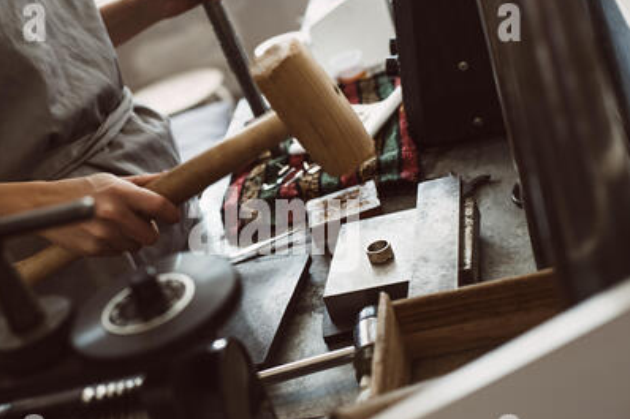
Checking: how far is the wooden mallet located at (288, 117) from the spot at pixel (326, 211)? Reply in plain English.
About 22.8 cm apart.
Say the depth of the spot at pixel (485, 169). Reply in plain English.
Looks like 110.8 cm.
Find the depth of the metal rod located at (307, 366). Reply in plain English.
The metal rod located at (307, 366) sits about 88.0 cm away.
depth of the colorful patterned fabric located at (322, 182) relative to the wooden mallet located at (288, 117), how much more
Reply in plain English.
Approximately 28.0 cm.
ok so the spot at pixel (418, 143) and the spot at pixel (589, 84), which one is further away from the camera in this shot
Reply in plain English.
It would be the spot at pixel (418, 143).
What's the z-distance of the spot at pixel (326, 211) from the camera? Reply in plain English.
Close to 111.7 cm.
